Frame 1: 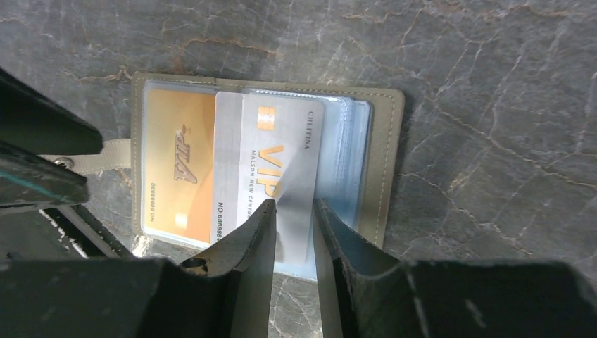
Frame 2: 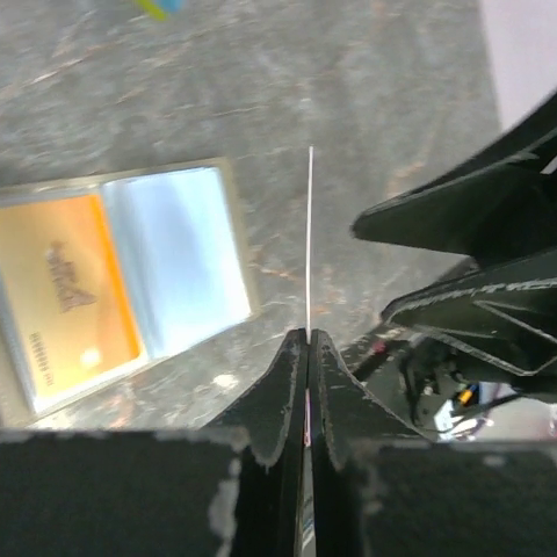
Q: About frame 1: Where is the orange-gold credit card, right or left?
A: Left.
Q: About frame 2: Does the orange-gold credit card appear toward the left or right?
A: Left.
